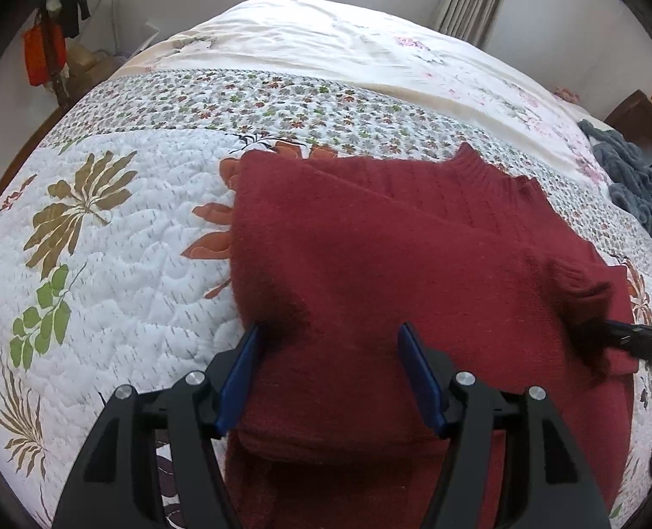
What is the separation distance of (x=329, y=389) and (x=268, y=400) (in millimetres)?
25

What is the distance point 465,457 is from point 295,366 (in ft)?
0.25

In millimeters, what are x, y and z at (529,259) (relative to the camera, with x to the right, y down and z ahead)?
(160, -4, 161)

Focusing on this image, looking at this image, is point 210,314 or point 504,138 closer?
point 210,314

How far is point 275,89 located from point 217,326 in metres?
0.28

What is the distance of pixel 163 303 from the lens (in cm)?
12.0

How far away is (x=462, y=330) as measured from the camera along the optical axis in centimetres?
12.6

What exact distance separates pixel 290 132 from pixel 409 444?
24.7 centimetres

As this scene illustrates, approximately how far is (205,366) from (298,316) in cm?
5.4

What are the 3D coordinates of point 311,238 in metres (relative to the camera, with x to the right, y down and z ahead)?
(-0.007, -0.013, 0.133)

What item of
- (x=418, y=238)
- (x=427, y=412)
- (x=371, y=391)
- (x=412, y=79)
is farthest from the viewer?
(x=412, y=79)

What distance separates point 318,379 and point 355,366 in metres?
0.02

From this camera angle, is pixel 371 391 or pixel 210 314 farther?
pixel 210 314

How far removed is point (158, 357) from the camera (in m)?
0.11

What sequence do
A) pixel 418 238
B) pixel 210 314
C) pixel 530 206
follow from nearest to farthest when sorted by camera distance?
pixel 210 314, pixel 418 238, pixel 530 206

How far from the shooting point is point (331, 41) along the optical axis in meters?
0.41

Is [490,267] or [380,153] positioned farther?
[380,153]

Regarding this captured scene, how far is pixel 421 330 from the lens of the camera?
0.12 meters

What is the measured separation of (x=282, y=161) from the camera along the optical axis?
0.517ft

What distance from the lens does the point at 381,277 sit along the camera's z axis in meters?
0.13

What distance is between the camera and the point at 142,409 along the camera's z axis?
0.06 m

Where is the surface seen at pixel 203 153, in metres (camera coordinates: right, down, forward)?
(-0.097, -0.087, 0.177)

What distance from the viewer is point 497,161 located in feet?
0.87
